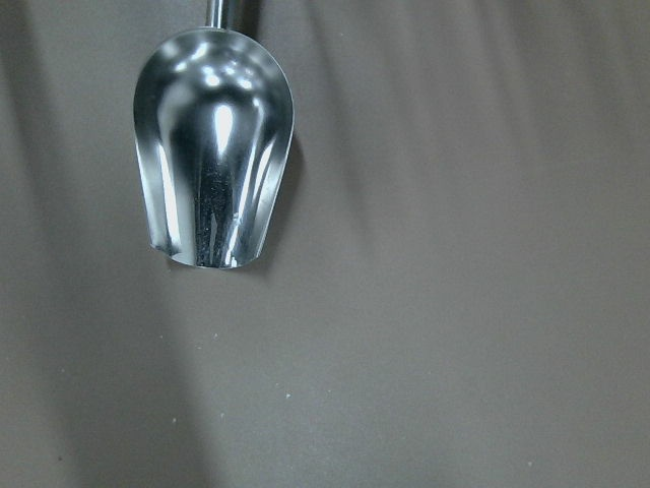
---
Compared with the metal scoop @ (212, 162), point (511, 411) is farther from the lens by 0.05 m.
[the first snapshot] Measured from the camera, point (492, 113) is 0.34 m away.
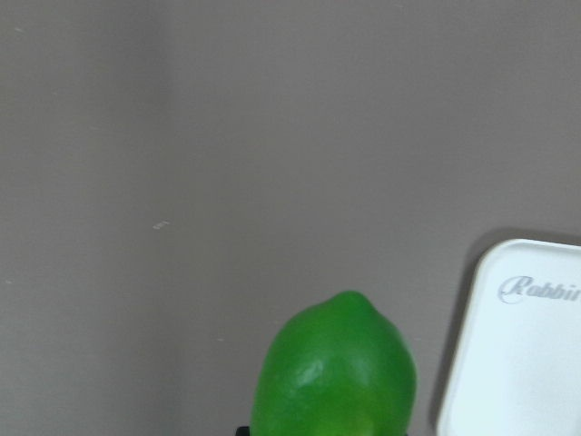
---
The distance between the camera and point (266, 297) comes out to 0.38 m.
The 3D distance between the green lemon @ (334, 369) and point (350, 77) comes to 0.26 m.
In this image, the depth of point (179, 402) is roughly 0.40 m.
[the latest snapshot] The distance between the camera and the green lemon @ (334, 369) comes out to 0.14 m.
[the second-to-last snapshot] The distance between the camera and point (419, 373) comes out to 0.33 m.
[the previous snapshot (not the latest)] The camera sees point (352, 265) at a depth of 0.33 m.
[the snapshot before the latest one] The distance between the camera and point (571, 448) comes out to 0.35 m.
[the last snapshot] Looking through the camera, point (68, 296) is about 0.38 m away.
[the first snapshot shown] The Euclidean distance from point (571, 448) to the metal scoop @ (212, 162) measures 0.33 m.
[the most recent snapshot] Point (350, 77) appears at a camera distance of 0.34 m.
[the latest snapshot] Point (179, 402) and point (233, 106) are 0.28 m apart.
